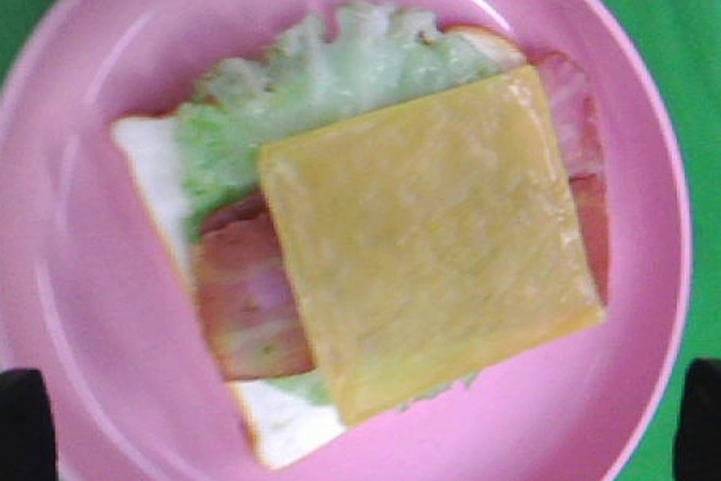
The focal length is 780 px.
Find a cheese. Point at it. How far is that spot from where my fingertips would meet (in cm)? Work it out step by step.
Where the fingertips would meet: pixel (364, 418), depth ~ 12.1 cm
Cheese: pixel (424, 233), depth ~ 21.7 cm
Forward = object depth - fingertip depth = 21.7 - 12.1 = 9.6 cm
Right of the fingertips ~ 1.7 cm
Down from the fingertips ~ -2.6 cm
Straight-line distance = sqrt(forward**2 + right**2 + down**2) = sqrt(9.6**2 + 1.7**2 + (-2.6)**2) = 10.1 cm
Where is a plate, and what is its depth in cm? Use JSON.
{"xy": [38, 185], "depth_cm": 20.8}
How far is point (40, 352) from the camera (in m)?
0.204
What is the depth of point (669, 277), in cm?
25.4
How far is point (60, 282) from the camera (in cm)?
21.4
